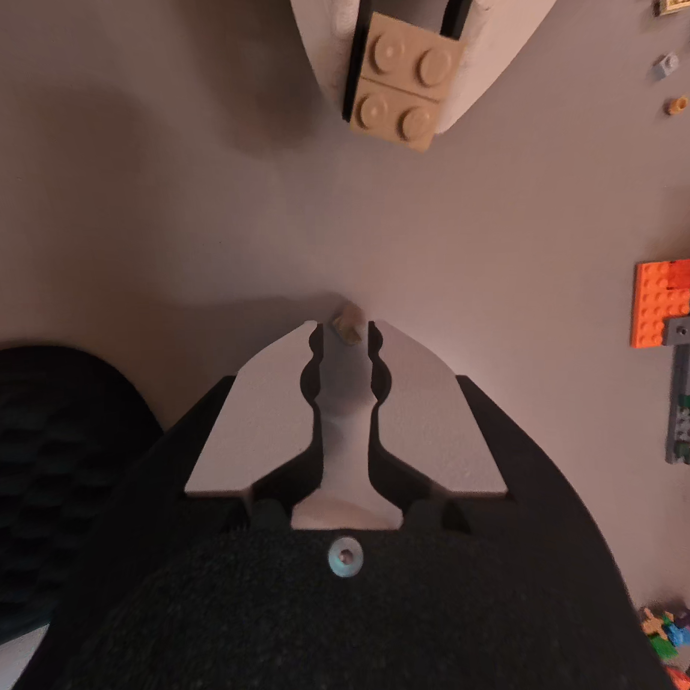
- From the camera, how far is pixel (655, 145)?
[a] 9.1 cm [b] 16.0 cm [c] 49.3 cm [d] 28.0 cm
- [b]
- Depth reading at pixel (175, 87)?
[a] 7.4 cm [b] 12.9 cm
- [b]
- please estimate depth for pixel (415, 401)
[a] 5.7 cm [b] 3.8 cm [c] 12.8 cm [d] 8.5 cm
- [d]
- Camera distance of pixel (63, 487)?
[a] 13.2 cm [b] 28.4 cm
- [a]
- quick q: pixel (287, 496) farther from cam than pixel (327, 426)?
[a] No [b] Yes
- [a]
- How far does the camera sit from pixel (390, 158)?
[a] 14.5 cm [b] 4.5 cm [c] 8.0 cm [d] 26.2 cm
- [a]
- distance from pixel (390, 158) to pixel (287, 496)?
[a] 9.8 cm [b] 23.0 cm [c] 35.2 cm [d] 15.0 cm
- [d]
